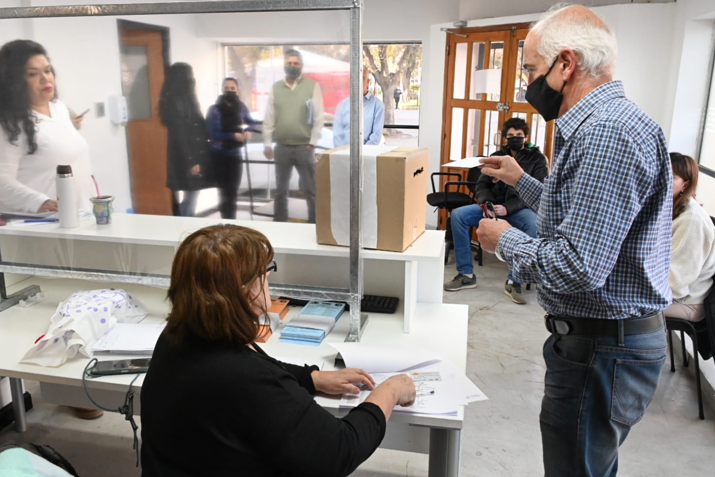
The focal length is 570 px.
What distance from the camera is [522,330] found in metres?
3.75

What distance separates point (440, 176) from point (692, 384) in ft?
11.2

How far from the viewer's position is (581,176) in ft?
3.85

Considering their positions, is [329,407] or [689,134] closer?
[329,407]

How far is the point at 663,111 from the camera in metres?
4.39

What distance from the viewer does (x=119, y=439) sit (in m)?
2.51

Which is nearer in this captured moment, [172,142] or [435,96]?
[172,142]

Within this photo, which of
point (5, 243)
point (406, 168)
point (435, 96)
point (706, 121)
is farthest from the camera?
point (435, 96)

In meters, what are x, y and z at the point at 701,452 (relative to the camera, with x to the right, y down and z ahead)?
(1.46, 0.90, 2.44)

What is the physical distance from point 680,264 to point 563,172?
5.53 feet

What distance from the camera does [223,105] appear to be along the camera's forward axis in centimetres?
185

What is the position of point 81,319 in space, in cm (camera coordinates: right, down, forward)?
(-86, 25, 178)

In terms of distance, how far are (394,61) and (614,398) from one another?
6736mm

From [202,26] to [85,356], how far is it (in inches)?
42.6

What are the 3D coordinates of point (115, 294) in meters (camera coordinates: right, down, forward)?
(-0.83, 0.19, 1.97)

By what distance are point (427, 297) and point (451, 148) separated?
160 inches

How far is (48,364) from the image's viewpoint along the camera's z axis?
1.68 m

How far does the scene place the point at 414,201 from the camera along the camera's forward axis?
6.28 feet

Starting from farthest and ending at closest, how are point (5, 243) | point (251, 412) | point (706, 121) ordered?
point (706, 121) > point (5, 243) > point (251, 412)

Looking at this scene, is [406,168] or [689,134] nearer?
[406,168]

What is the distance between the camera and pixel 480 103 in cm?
552

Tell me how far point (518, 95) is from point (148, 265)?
410 centimetres

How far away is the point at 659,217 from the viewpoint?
4.01 feet
